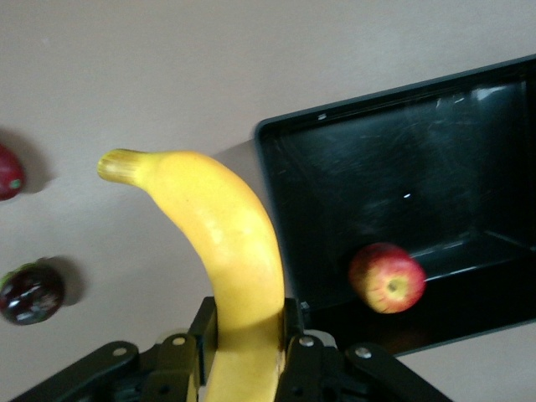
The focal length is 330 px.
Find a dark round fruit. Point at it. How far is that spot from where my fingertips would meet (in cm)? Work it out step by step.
Where the fingertips would meet: at (250, 327), depth ≈ 16.4 cm
Dark round fruit: at (31, 293), depth ≈ 33.0 cm
Ahead = object depth - fingertip depth = 33.0 - 16.4 = 16.6 cm
Right of the fingertips ≈ -23.5 cm
Down from the fingertips ≈ 2.9 cm
Distance = sqrt(ahead^2 + right^2 + down^2) = sqrt(16.6^2 + (-23.5)^2 + 2.9^2) = 28.9 cm
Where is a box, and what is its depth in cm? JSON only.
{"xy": [377, 95], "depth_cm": 25.3}
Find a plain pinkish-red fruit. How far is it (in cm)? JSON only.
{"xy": [9, 172], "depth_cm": 31.7}
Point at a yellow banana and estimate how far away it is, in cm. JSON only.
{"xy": [227, 243], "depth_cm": 13.7}
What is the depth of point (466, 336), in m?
0.308
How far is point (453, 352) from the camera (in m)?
0.427
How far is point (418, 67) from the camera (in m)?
0.354
